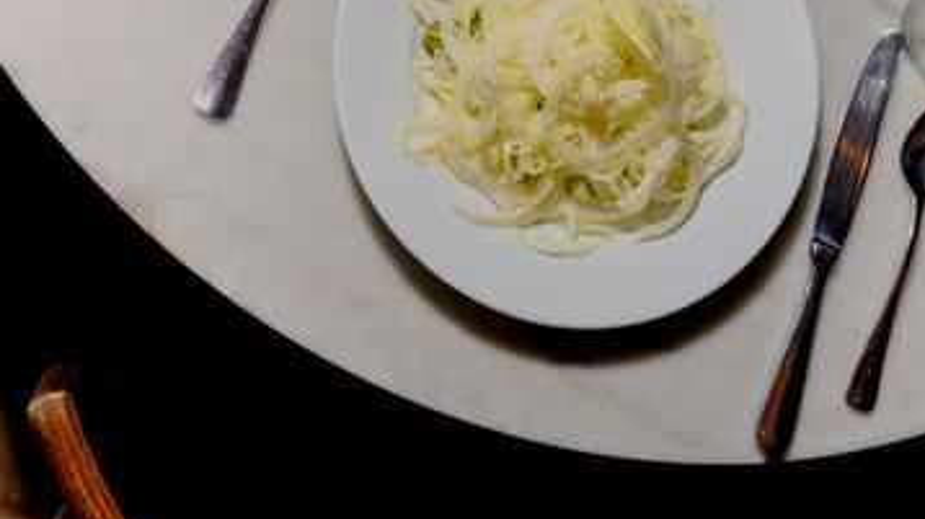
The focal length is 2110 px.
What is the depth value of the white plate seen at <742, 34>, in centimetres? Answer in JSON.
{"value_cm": 105.7}
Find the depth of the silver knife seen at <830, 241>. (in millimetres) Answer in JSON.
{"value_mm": 1067}
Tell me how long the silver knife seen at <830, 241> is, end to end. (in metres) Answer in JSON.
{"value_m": 0.224}
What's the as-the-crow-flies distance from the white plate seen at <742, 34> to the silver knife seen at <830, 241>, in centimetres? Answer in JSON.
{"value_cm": 11.4}
